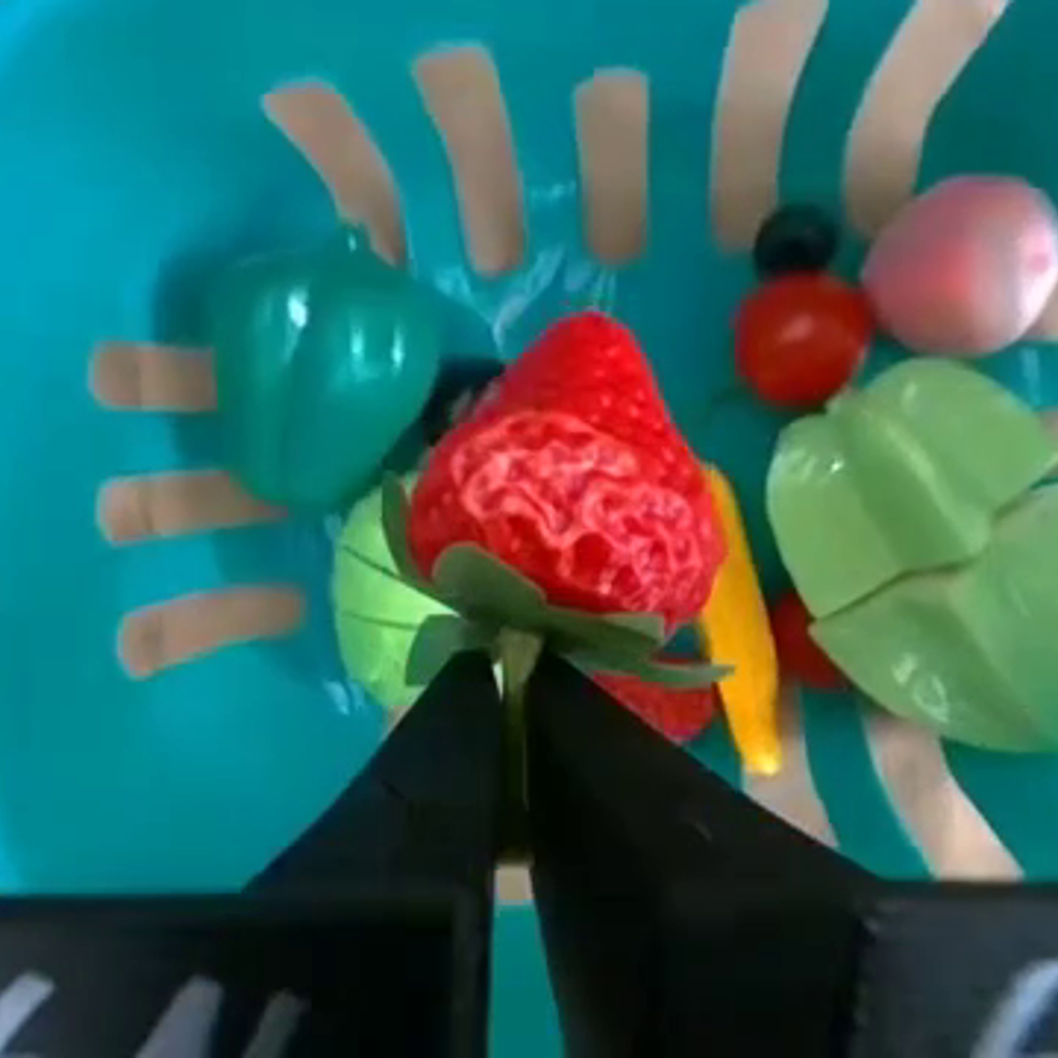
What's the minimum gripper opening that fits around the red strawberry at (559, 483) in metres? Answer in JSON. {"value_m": 0.030}
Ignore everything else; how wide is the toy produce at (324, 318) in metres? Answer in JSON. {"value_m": 0.045}
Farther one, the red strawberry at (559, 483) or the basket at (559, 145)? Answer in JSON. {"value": "basket"}
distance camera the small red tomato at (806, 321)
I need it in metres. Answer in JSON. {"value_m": 0.185}
